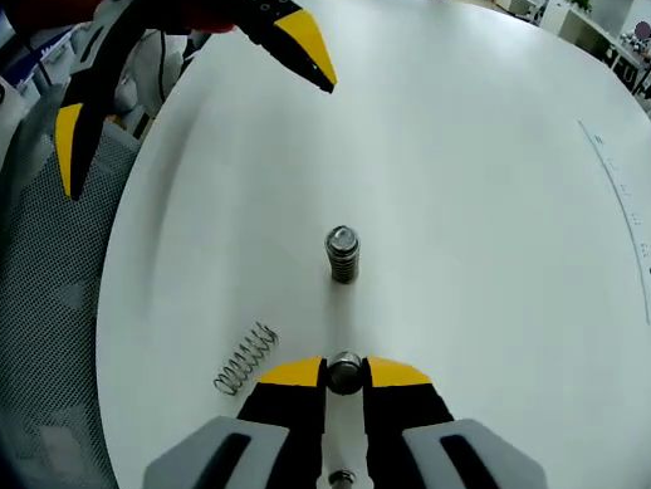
Relative to the camera, the surface at 515,177 sits at a depth of eighteen centimetres.
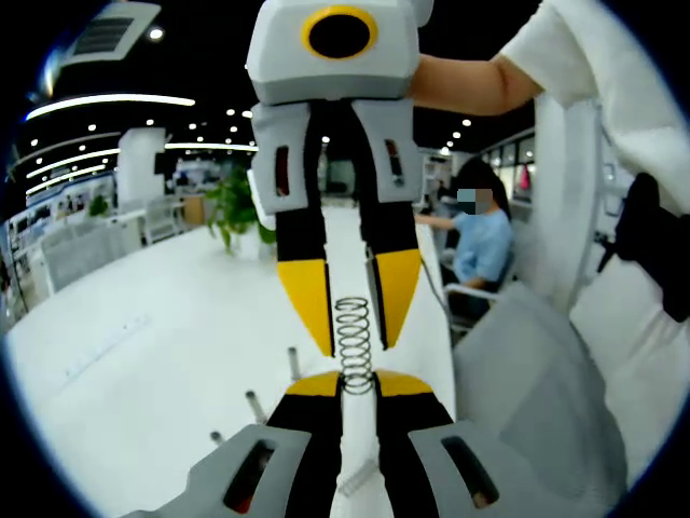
Relative to the camera, the seated person at 479,243 sits at a depth of ninety-three centimetres.
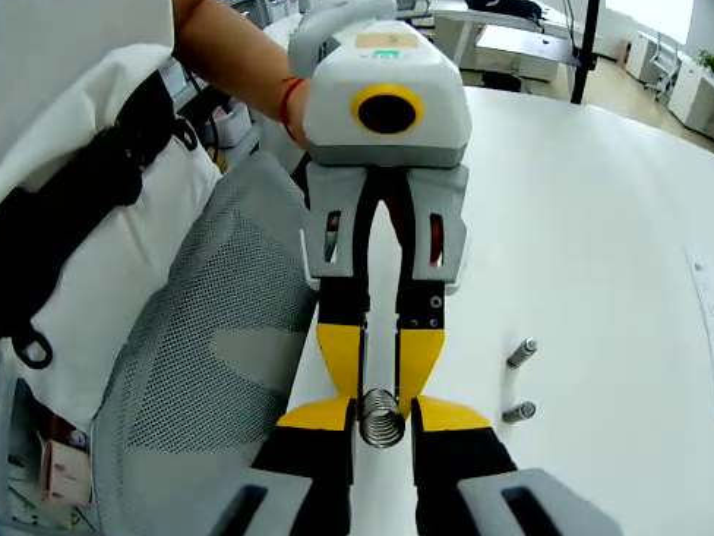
Relative to the camera, the surface at 461,425 sits at a depth of eight centimetres.
